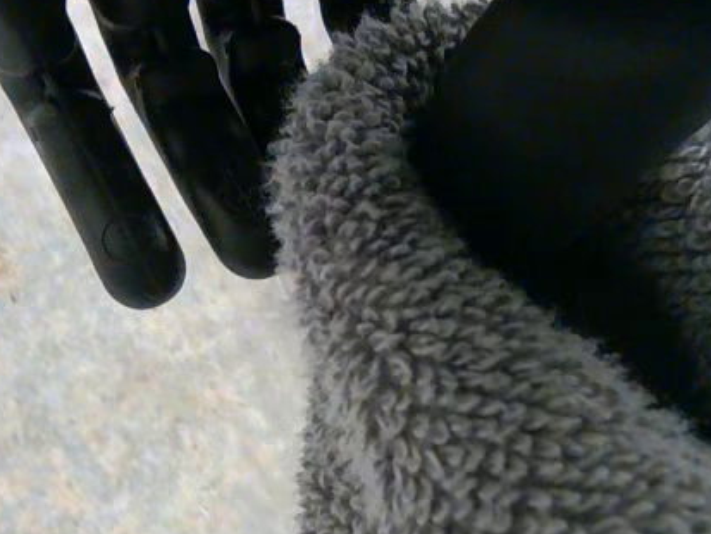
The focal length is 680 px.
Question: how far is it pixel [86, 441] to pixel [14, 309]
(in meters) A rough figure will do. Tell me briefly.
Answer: I get 0.14 m.

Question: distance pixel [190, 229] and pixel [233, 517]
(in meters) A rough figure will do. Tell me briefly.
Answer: I get 0.28 m.

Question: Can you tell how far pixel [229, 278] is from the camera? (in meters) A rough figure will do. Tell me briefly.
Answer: About 0.67 m.

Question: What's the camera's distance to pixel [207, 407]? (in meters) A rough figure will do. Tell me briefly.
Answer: Looks like 0.64 m.

